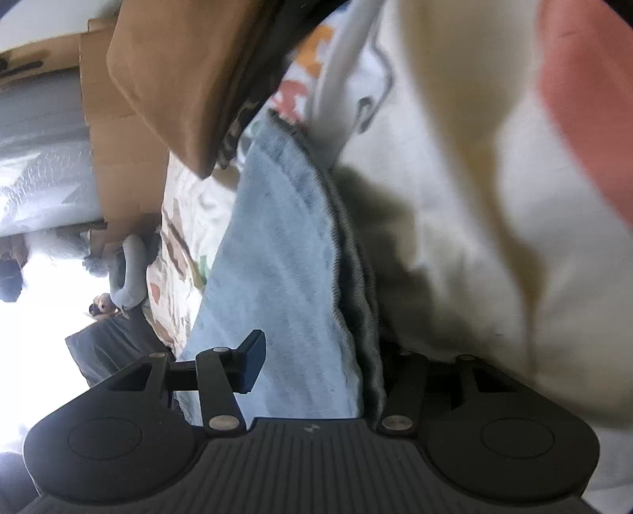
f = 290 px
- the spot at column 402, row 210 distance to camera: 10.3 cm
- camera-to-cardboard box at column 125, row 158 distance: 56.3 cm
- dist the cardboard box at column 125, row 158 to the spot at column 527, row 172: 76.1 cm
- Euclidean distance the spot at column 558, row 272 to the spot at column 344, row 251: 7.4 cm
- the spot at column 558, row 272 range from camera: 6.2 cm
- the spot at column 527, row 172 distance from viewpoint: 6.3 cm
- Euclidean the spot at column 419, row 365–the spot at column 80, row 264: 115.1 cm
